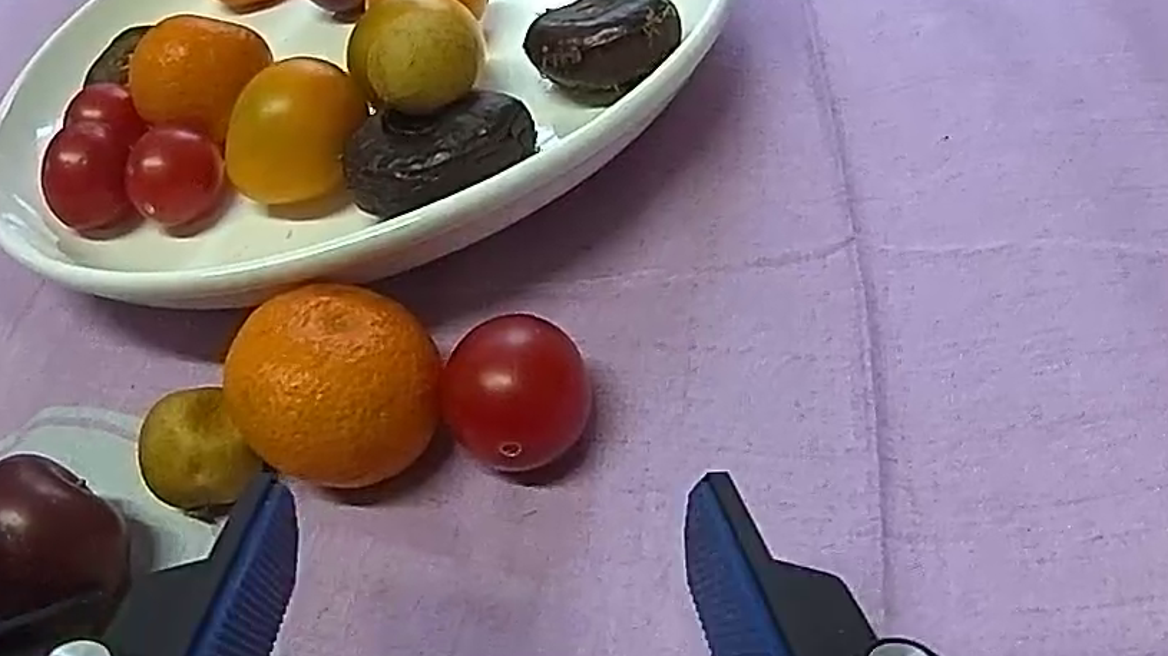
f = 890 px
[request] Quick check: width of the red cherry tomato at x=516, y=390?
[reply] Close to 2.8cm.
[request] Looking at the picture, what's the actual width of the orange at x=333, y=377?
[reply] About 4.3cm across.
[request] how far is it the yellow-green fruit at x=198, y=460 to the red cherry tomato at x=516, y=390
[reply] Estimated: 6.8cm.
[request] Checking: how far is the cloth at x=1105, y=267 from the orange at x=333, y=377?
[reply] It's about 16.6cm.
